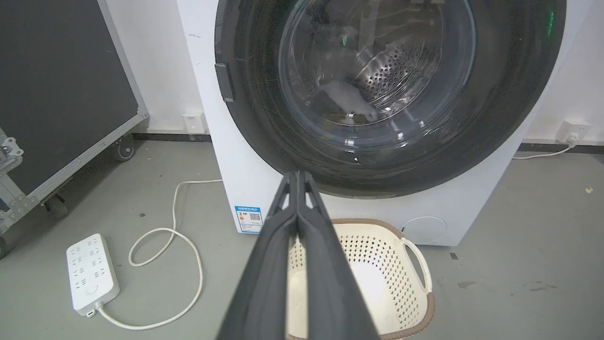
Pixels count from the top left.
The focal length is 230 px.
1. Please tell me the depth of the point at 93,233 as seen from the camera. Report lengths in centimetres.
72.5 cm from the camera.
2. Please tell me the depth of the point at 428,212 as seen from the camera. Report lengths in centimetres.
54.3 cm from the camera.
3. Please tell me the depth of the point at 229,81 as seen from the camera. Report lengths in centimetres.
36.8 cm from the camera.
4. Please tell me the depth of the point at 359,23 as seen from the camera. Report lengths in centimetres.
36.5 cm from the camera.
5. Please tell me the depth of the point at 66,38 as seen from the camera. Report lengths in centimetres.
69.5 cm from the camera.
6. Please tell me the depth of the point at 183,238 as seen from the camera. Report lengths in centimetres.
69.3 cm from the camera.
